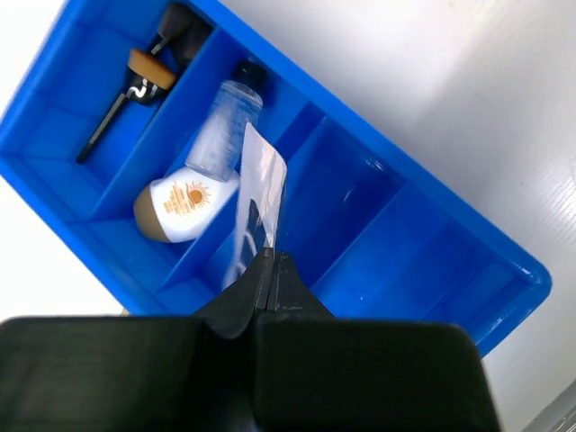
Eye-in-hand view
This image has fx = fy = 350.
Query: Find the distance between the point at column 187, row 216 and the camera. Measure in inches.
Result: Close to 11.3 in.
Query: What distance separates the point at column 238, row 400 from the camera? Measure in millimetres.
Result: 63 mm, roughly.
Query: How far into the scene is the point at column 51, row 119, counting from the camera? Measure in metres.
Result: Depth: 0.284 m.
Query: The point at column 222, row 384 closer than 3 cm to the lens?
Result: No
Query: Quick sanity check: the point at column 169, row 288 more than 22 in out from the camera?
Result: No
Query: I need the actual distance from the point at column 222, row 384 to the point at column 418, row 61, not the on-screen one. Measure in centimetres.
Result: Just about 27.5 cm.
